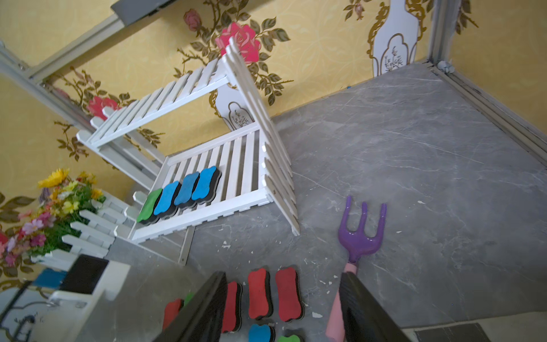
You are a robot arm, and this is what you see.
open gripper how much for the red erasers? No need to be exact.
roughly 0.04 m

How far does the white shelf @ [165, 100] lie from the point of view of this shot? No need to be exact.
roughly 0.30 m

